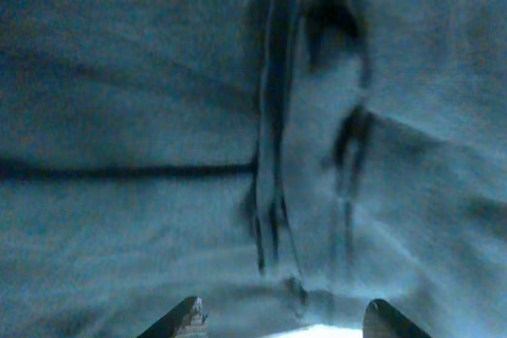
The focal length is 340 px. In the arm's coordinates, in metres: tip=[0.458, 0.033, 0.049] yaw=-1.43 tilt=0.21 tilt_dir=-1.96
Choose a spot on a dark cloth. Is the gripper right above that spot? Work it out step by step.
Dark cloth: pixel (104, 105)
Spot straight below the gripper: (266, 235)
Offset right in the image: about -0.046 m
Offset up in the image: about 0.049 m
Image right, in the arm's axes = (cos(yaw), sin(yaw)) = (cos(-1.43), sin(-1.43)) = (0.140, -0.990)
Image up, in the arm's axes = (-sin(yaw), cos(yaw)) = (0.990, 0.140)
Move = offset right * image right + offset up * image up = -0.046 * (0.140, -0.990) + 0.049 * (0.990, 0.140) = (0.042, 0.052) m
Target = tip + move = (0.458, 0.033) + (0.042, 0.052) = (0.500, 0.085) m
Length of the move = sqrt(0.042^2 + 0.052^2) = 0.067 m
Lined up (within 0.02 m)? 0.067 >= 0.02, so no
